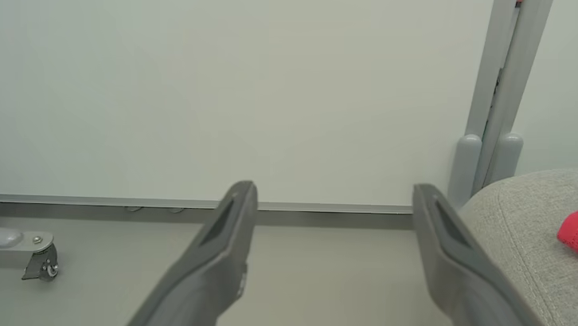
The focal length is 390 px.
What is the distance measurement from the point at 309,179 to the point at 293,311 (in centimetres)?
22.7

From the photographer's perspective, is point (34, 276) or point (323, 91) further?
point (34, 276)

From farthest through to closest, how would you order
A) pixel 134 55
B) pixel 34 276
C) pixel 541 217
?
pixel 34 276 → pixel 134 55 → pixel 541 217

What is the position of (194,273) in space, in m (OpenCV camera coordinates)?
(-0.019, 0.023, 0.082)

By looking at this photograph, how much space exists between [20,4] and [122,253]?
0.455 meters

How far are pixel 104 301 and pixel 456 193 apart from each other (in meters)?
0.641

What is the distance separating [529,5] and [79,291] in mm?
855

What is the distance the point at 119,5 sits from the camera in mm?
586

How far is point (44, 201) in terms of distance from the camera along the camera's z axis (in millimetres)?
830

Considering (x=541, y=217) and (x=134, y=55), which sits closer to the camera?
(x=541, y=217)

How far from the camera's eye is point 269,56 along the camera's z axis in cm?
60.1

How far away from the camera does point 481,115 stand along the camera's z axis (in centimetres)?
61.2

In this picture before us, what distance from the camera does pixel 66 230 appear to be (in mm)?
846

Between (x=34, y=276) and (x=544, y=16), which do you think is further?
(x=34, y=276)

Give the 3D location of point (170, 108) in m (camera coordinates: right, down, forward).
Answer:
(-0.196, -0.090, 0.671)

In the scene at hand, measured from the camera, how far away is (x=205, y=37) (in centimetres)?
59.7

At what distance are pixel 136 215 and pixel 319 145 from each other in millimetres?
451

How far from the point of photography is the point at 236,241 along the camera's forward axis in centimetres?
9.2

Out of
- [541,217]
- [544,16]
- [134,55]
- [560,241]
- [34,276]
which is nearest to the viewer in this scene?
[560,241]

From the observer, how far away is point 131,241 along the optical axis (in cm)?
80.8

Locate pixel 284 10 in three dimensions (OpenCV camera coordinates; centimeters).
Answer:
(-0.6, -21.7, 56.2)

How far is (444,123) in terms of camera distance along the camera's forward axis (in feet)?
2.054

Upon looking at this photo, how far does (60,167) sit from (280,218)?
43.2cm
